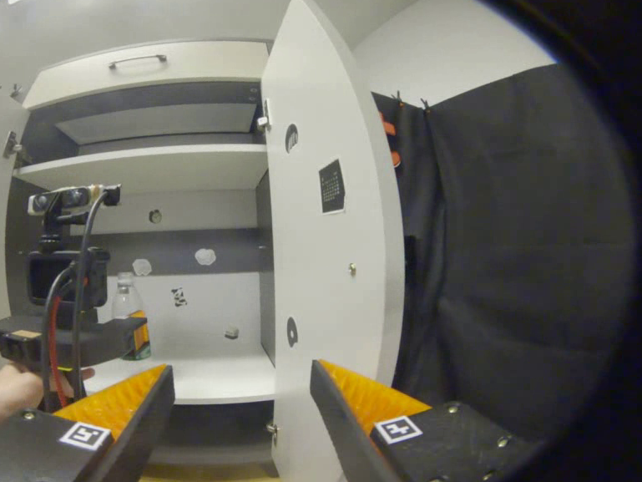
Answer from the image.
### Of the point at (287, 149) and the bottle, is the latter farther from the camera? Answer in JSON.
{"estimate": true}

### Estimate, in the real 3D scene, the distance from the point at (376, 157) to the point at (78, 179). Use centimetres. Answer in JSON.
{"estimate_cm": 55.6}

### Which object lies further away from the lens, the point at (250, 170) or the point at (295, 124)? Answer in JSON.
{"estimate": "point at (250, 170)"}

